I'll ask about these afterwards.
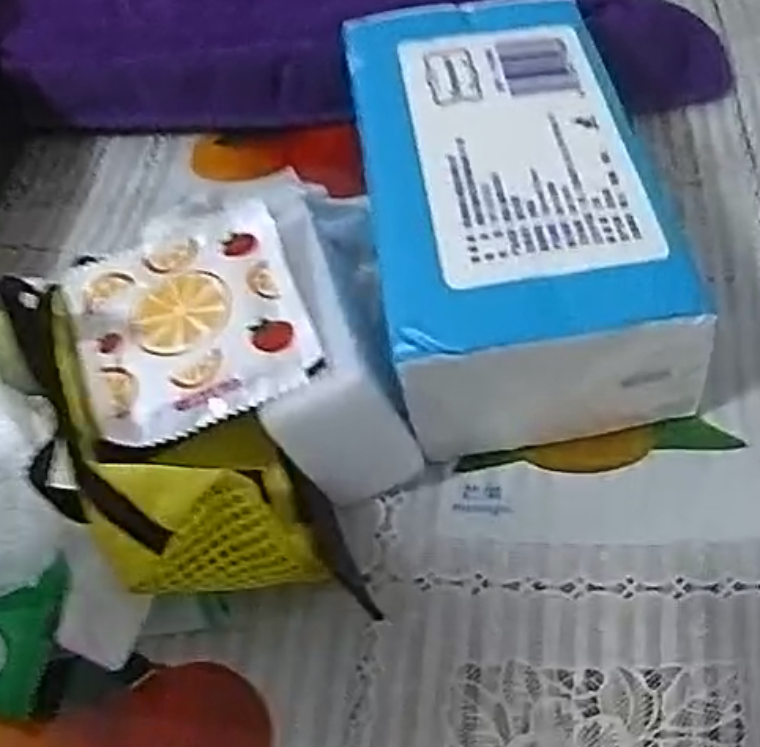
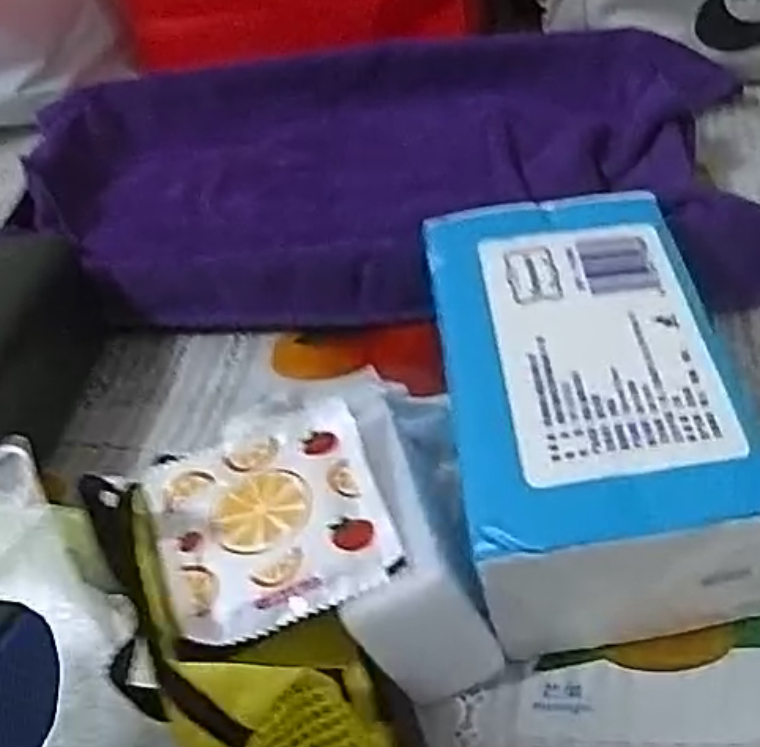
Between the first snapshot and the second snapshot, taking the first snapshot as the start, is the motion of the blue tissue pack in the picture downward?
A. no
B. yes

B

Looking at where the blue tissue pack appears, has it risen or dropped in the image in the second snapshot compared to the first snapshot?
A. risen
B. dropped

B

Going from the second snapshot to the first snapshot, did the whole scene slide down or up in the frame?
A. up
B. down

A

